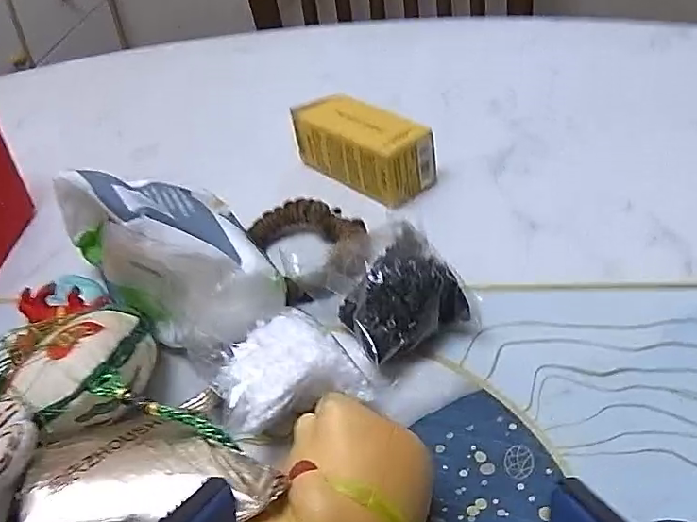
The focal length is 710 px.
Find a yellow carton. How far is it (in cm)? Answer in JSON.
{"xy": [365, 146], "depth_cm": 32.5}
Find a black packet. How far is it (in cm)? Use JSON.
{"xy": [403, 289], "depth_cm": 26.0}
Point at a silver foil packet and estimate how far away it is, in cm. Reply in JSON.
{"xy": [115, 479], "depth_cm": 18.9}
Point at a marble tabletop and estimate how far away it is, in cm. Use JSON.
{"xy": [636, 146], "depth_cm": 35.7}
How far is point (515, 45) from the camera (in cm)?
45.6
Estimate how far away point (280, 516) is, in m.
0.179
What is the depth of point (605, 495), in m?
0.219
